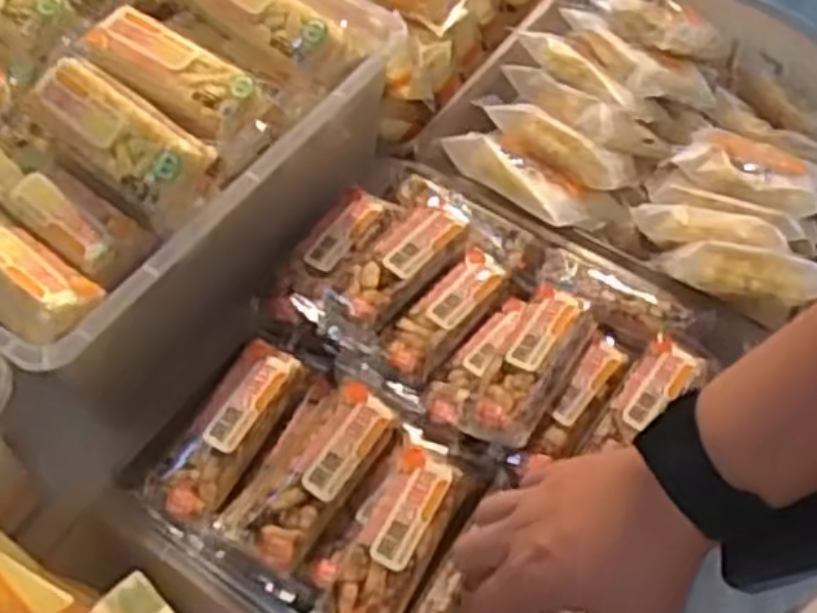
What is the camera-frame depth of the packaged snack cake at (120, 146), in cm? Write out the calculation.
Edge pixels: (36, 83), (202, 203)
True size parallel to the image plane ≈ 11.2 cm
Apparent size = √((202 − 36)² + (203 − 83)²) = 205 px
Focal length ≈ 980 px
Depth = focal length × true size / apparent size = 980 × 11.2 / 205 = 53.5 cm
